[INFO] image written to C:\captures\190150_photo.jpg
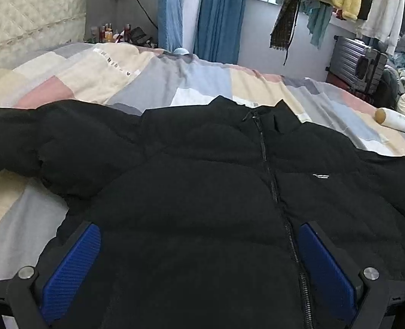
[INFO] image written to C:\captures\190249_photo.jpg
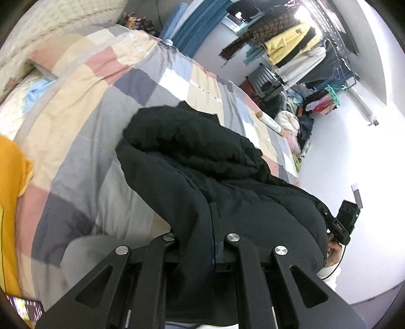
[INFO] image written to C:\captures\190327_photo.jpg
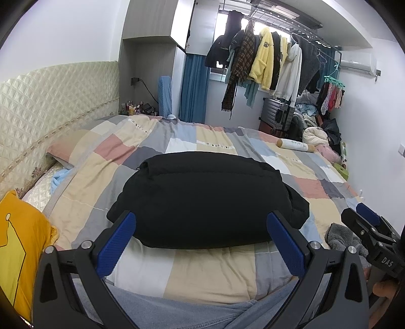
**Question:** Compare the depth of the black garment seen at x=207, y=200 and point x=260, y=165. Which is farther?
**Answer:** point x=260, y=165

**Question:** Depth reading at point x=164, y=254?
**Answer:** about 34.7 cm

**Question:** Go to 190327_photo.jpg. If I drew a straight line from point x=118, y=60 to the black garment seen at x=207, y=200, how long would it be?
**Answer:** about 138.7 cm

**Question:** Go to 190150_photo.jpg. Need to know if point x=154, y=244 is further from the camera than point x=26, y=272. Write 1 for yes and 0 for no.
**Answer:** 1

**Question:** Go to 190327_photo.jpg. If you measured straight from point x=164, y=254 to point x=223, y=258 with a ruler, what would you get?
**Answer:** about 15.4 cm

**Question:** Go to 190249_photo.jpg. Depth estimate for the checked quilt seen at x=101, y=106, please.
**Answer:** about 39.2 cm

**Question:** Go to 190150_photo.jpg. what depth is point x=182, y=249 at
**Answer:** about 22.8 cm

